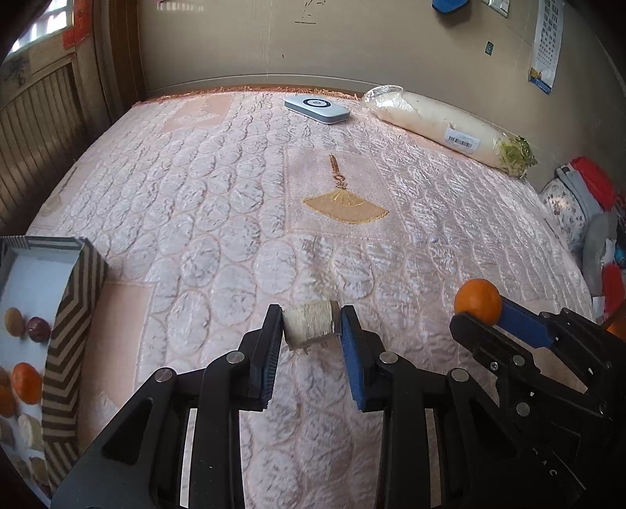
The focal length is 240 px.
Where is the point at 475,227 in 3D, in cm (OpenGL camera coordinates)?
(18.0, 3.1, -21.6)

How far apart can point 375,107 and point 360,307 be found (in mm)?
320

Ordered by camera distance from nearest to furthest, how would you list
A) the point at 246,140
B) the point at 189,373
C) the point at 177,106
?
the point at 189,373 → the point at 246,140 → the point at 177,106

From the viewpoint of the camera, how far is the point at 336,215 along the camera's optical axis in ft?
0.658

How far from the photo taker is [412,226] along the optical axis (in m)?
0.205

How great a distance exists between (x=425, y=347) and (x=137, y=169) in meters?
0.335

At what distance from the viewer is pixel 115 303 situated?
0.131 metres

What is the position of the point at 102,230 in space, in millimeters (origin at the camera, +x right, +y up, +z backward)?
(-197, 25, -165)

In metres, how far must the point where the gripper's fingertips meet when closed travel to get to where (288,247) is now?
0.063

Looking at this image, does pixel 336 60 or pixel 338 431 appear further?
pixel 336 60

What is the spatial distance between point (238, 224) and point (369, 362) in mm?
146

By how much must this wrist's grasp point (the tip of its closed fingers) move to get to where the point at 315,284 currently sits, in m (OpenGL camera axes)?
(0.004, 0.016, -0.031)

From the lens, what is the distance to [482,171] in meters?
0.304

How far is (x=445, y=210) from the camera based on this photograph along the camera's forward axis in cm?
22.6

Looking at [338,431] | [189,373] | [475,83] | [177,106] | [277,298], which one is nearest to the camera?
[189,373]

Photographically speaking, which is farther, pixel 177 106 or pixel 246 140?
pixel 177 106

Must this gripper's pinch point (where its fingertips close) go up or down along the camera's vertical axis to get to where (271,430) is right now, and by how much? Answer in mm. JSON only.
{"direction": "down", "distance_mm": 60}

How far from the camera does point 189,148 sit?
246 mm

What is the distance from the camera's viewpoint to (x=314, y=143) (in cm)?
27.0

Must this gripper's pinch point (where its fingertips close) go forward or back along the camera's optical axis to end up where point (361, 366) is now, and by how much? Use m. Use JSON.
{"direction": "back", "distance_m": 0.055}

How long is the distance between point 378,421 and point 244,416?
0.076 metres

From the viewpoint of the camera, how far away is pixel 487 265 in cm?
18.8

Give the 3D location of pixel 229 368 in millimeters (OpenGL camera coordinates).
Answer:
(-27, -38, -71)

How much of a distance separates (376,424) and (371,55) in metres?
0.741

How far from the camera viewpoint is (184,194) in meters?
0.199

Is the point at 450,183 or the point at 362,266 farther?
the point at 450,183

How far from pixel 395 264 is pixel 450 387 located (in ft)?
0.410
